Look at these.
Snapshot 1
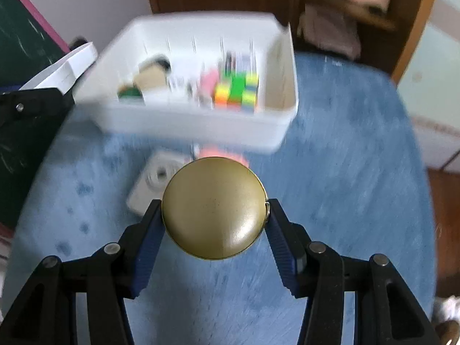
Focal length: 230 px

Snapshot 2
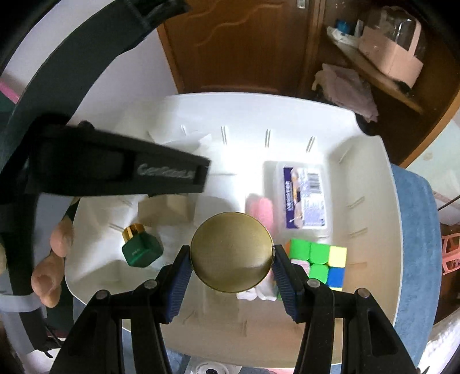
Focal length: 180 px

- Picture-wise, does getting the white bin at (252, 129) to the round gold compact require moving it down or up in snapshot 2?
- Down.
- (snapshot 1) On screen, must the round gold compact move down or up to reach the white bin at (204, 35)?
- Up.
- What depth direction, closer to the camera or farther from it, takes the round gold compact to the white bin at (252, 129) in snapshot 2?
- Farther.
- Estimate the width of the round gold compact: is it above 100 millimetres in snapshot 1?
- No.
